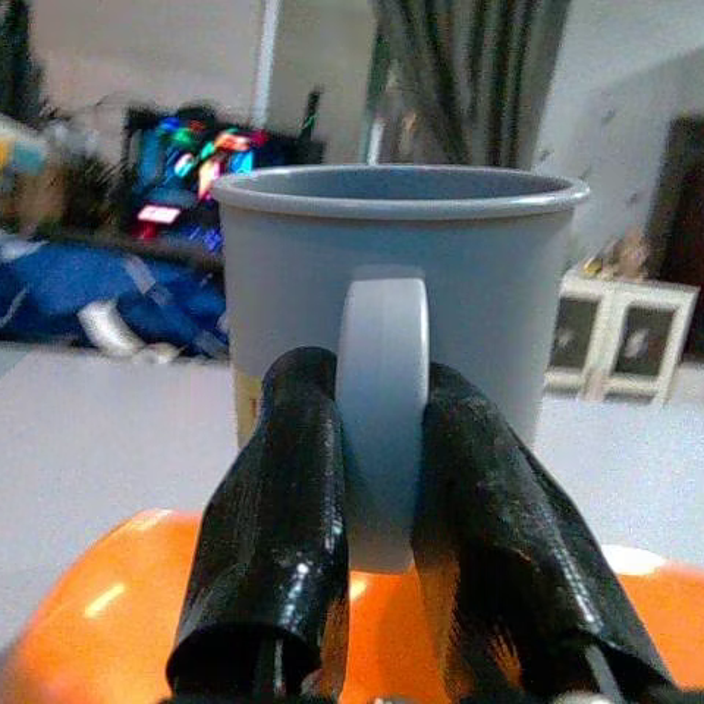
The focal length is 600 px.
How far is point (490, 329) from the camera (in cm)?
11.2
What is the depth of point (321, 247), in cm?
10.1
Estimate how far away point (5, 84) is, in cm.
102.0
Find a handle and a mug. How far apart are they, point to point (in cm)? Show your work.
Handle: at (383, 363), depth ≈ 8.0 cm
Mug: at (393, 267), depth ≈ 9.9 cm
Gap across the image ≈ 1.6 cm
Depth gap = 9.9 - 8.0 = 1.9 cm
Total distance = sqrt(gap across the image^2 + depth gap^2) = sqrt(1.6^2 + 1.9^2) = 2.5 cm
